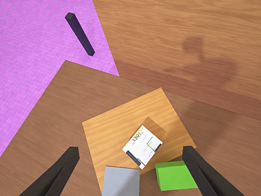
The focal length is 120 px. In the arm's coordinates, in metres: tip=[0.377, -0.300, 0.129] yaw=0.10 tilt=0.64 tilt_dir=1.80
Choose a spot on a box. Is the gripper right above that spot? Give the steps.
Box: pixel (142, 146)
Going straight down, the gripper lands at: (139, 145)
Error right in the picture: about 0.009 m
Error up in the picture: about -0.003 m
Picture right, in the arm's axes = (cos(yaw), sin(yaw)) = (cos(0.10), sin(0.10)) = (0.995, 0.100)
Picture up, in the arm's axes = (-sin(yaw), cos(yaw)) = (-0.100, 0.995)
Move = error right * picture right + error up * picture up = 0.009 * (0.995, 0.100) + (-0.003) * (-0.100, 0.995) = (0.009, -0.002) m
Goal = tip + move = (0.377, -0.300) + (0.009, -0.002) = (0.386, -0.302) m
Length of the move = sqrt(0.009^2 + (-0.002)^2) = 0.009 m
Lined up (within 0.02 m)? 0.009 < 0.02, so yes
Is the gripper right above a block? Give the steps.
Block: pixel (174, 176)
Going straight down, the gripper lands at: (139, 145)
Error right in the picture: about 0.078 m
Error up in the picture: about -0.065 m
Picture right, in the arm's axes = (cos(yaw), sin(yaw)) = (cos(0.10), sin(0.10)) = (0.995, 0.100)
Picture up, in the arm's axes = (-sin(yaw), cos(yaw)) = (-0.100, 0.995)
Move = error right * picture right + error up * picture up = 0.078 * (0.995, 0.100) + (-0.065) * (-0.100, 0.995) = (0.084, -0.057) m
Goal = tip + move = (0.377, -0.300) + (0.084, -0.057) = (0.461, -0.357) m
Length of the move = sqrt(0.084^2 + (-0.057)^2) = 0.102 m
Lined up (within 0.02 m)? 0.102 >= 0.02, so no
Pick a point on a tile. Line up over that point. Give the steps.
Tile: pixel (120, 181)
Going straight down, the gripper lands at: (139, 145)
Error right in the picture: about -0.056 m
Error up in the picture: about -0.095 m
Picture right, in the arm's axes = (cos(yaw), sin(yaw)) = (cos(0.10), sin(0.10)) = (0.995, 0.100)
Picture up, in the arm's axes = (-sin(yaw), cos(yaw)) = (-0.100, 0.995)
Move = error right * picture right + error up * picture up = -0.056 * (0.995, 0.100) + (-0.095) * (-0.100, 0.995) = (-0.046, -0.100) m
Goal = tip + move = (0.377, -0.300) + (-0.046, -0.100) = (0.331, -0.400) m
Length of the move = sqrt((-0.046)^2 + (-0.100)^2) = 0.110 m
Already lined up (within 0.02 m)? 0.110 >= 0.02, so no
